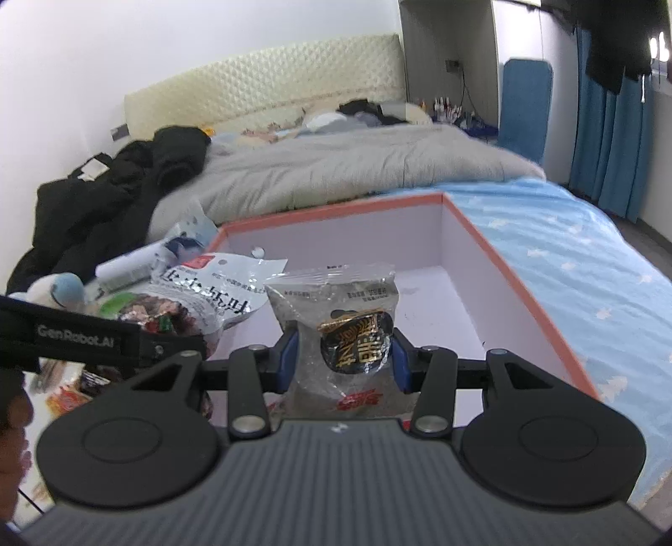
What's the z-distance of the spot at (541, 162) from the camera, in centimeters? 124.2 cm.
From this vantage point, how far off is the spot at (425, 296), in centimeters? 39.8 cm.
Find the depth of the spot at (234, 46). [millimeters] 1497 mm.
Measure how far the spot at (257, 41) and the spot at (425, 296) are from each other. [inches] 73.4 in.
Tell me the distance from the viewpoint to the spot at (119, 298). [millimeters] 488 mm.
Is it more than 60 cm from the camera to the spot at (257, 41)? Yes.
